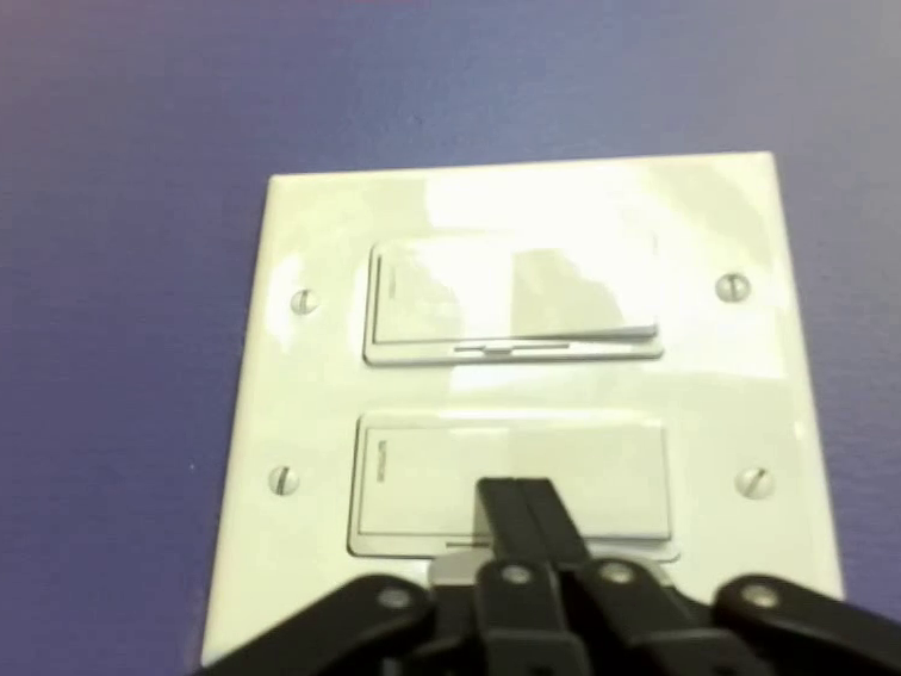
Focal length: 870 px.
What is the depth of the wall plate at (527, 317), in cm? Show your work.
True span ≈ 12.3 cm
Opposite edges: (235, 419), (804, 359)
Span in pixels = √((804 − 235)² + (419 − 359)²) = 572 px
Depth = focal length × true span / span in pixels = 870 × 12.3 / 572 = 18.7 cm
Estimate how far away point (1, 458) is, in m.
0.20
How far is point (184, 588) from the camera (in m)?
0.19
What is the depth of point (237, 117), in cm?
24.3
